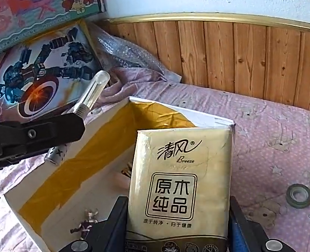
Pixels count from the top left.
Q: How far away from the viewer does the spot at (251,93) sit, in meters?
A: Maybe 0.619 meters.
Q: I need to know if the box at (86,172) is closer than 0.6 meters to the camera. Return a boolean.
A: True
